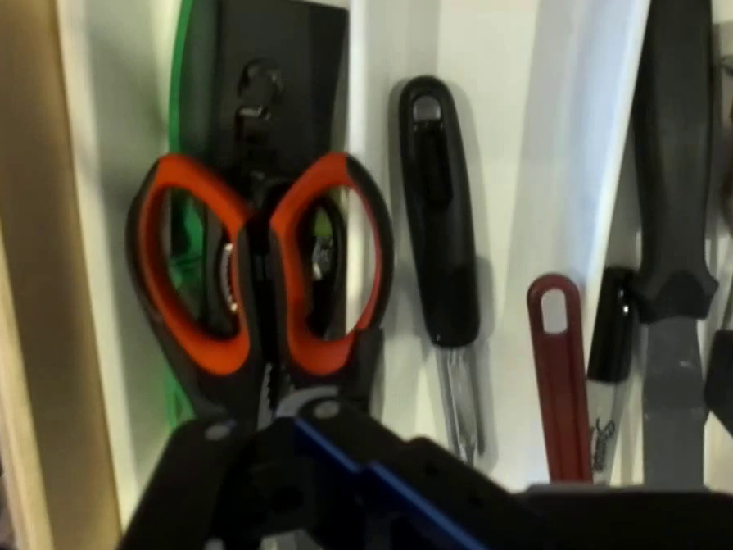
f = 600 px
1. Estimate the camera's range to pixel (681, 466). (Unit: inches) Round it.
10 in
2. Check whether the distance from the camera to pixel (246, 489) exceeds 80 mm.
yes
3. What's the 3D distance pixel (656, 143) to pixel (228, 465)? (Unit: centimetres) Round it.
18 cm
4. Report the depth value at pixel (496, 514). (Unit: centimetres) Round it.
8 cm
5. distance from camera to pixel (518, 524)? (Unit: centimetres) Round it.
8 cm
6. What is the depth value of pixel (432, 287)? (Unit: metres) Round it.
0.24 m
